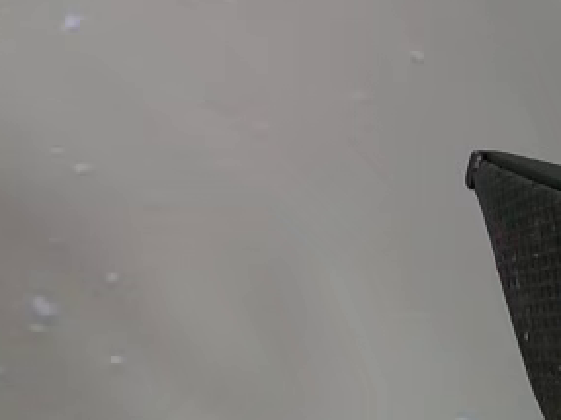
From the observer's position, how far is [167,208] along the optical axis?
19.2 cm

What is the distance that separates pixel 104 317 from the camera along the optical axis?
17.7 centimetres

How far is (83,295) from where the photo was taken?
0.581 ft

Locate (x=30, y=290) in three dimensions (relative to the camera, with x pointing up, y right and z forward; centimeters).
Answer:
(-1.9, -5.7, 17.3)

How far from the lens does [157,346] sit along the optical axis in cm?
17.9

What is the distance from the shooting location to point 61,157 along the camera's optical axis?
0.617 feet

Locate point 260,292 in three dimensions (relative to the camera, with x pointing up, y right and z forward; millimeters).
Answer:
(-19, -5, 191)

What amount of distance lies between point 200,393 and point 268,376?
0.016m

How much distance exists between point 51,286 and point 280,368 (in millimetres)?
56

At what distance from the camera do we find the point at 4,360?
0.165 meters

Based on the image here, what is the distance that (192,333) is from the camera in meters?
0.183

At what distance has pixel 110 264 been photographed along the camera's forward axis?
182 millimetres

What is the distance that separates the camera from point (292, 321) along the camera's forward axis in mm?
190

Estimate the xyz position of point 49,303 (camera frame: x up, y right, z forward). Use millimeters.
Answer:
(-22, -52, 174)
